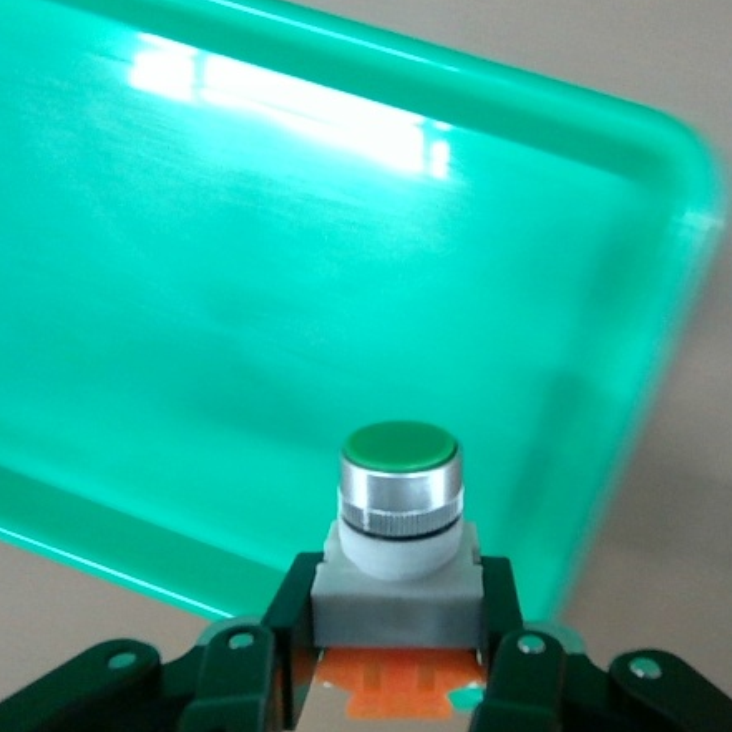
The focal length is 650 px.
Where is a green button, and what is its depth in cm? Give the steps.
Position in the image: (387, 445)
Edges: (344, 447), (455, 447)
Apparent span = 455 - 344 = 111 px
Physical span ~ 2.4 cm
Depth = focal length * physical span / apparent span = 650 * 2.4 / 111 = 14.1 cm
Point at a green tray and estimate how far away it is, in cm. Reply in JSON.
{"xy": [228, 226], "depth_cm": 26.1}
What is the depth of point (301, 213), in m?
0.255
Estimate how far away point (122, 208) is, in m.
0.266
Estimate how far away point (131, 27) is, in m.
0.244
